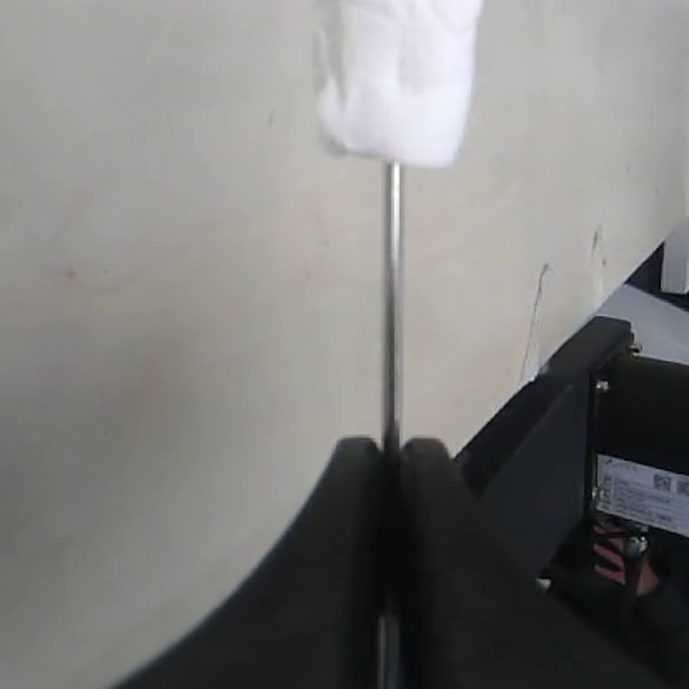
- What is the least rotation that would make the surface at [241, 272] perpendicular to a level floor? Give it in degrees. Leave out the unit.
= 90
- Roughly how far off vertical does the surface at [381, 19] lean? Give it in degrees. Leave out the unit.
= 35
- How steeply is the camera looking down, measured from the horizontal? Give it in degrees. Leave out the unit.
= 32
